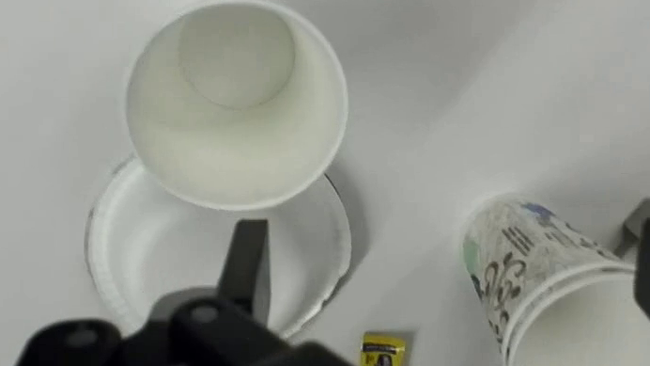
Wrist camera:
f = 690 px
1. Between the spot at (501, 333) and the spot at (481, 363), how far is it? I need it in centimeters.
15.0 centimeters
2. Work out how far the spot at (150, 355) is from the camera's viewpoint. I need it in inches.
4.5 inches
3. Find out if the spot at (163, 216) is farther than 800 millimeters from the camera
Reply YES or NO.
NO
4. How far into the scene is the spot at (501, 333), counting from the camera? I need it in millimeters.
338 millimeters
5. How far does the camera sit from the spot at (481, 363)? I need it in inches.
18.8 inches
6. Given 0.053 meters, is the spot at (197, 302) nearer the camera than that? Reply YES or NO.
NO
